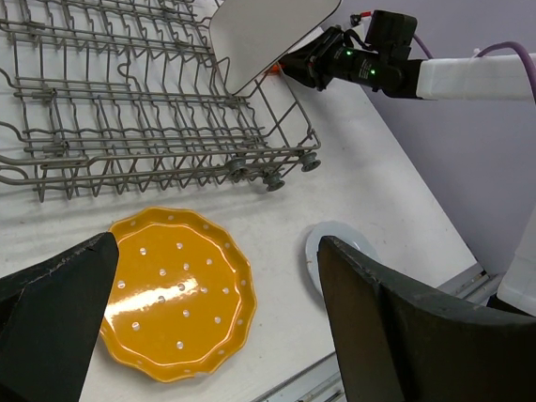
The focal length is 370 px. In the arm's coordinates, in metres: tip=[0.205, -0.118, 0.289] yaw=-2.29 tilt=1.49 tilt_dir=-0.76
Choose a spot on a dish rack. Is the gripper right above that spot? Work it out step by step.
Dish rack: pixel (90, 92)
Going straight down, the gripper lands at: (95, 361)
Offset right in the picture ~ -0.076 m
Offset up in the picture ~ 0.336 m
Picture right, in the arm's axes = (cos(yaw), sin(yaw)) = (cos(-2.29), sin(-2.29)) = (-0.659, -0.752)
Picture up, in the arm's axes = (-sin(yaw), cos(yaw)) = (0.752, -0.659)
Move = offset right * picture right + offset up * picture up = -0.076 * (-0.659, -0.752) + 0.336 * (0.752, -0.659) = (0.303, -0.164) m
New position = tip + move = (0.205, -0.118) + (0.303, -0.164) = (0.508, -0.282) m
Length of the move = sqrt(0.303**2 + (-0.164)**2) = 0.345 m
Lined up (within 0.02 m)? 0.345 >= 0.02, so no
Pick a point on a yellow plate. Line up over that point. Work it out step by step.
Yellow plate: pixel (180, 311)
Going straight down, the gripper lands at: (95, 361)
Offset right in the picture ~ 0.080 m
Offset up in the picture ~ 0.058 m
Picture right, in the arm's axes = (cos(yaw), sin(yaw)) = (cos(-2.29), sin(-2.29)) = (-0.659, -0.752)
Picture up, in the arm's axes = (-sin(yaw), cos(yaw)) = (0.752, -0.659)
Move = offset right * picture right + offset up * picture up = 0.080 * (-0.659, -0.752) + 0.058 * (0.752, -0.659) = (-0.009, -0.098) m
New position = tip + move = (0.205, -0.118) + (-0.009, -0.098) = (0.196, -0.216) m
Length of the move = sqrt((-0.009)**2 + (-0.098)**2) = 0.098 m
Lined up before the move (within 0.02 m)? 0.098 >= 0.02, so no
